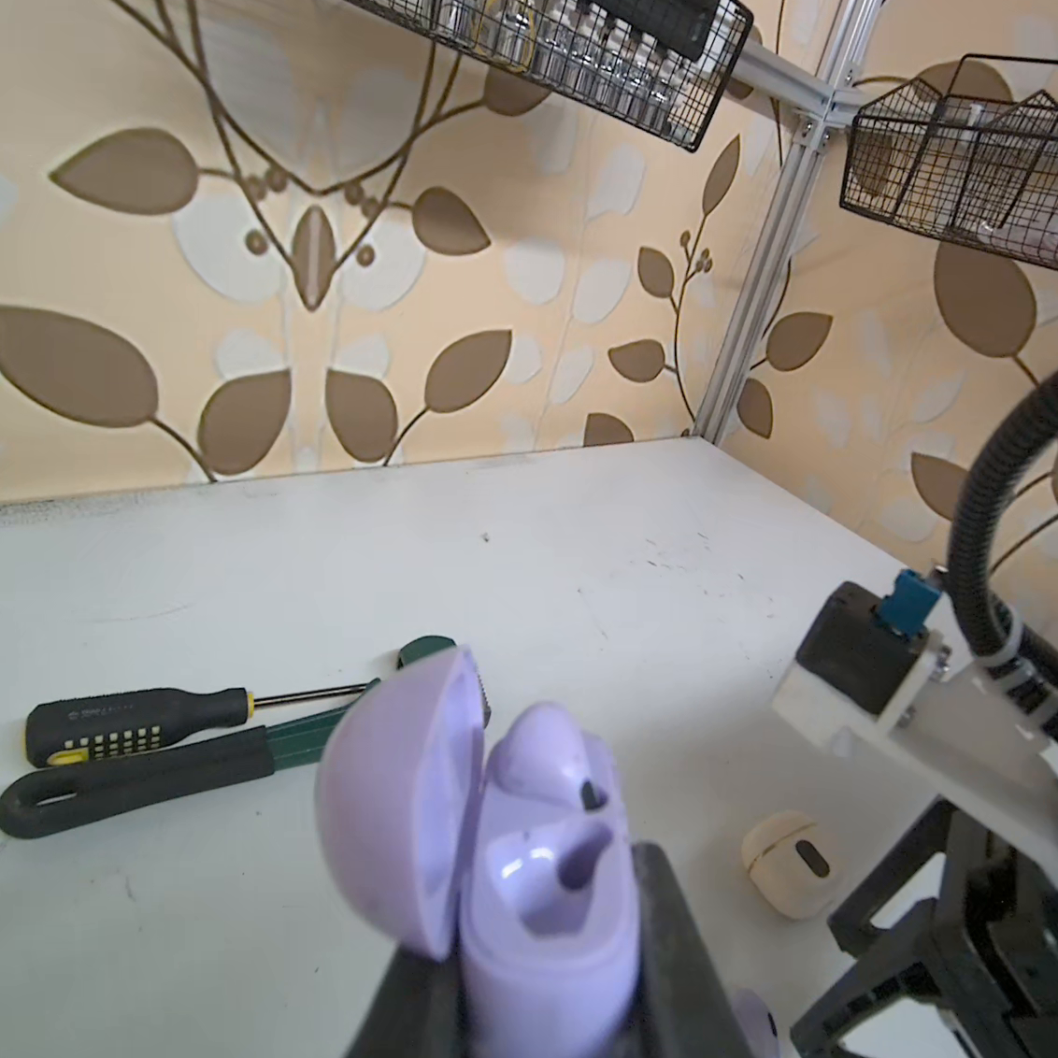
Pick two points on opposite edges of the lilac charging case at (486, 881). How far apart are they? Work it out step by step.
Real size ≈ 3.2 cm
Edges: (401, 944), (619, 786)
Size in the image = √((619 − 401)² + (944 − 786)²) = 269 px
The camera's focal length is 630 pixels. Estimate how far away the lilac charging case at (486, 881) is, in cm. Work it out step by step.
Depth = focal length × real size ÷ size in the image = 630 × 3.2 ÷ 269 = 7.5 cm
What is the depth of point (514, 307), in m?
0.646
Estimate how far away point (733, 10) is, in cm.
43.1
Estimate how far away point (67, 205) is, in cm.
40.7
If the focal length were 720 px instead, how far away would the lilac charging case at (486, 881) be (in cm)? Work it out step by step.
Depth = focal length × real size ÷ size in the image = 720 × 3.2 ÷ 269 = 8.6 cm
